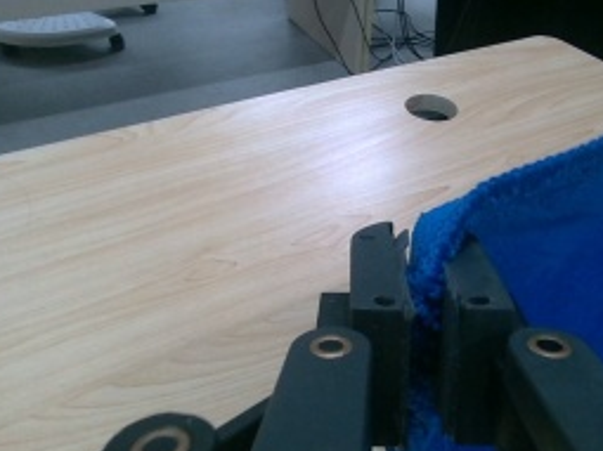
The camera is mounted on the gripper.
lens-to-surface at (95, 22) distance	6 ft
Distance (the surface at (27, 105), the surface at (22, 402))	5 ft
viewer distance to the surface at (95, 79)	6 ft
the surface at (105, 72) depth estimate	6 ft
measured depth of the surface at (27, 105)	5 ft
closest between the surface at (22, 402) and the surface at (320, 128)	the surface at (22, 402)
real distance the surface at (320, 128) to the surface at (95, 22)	5 ft
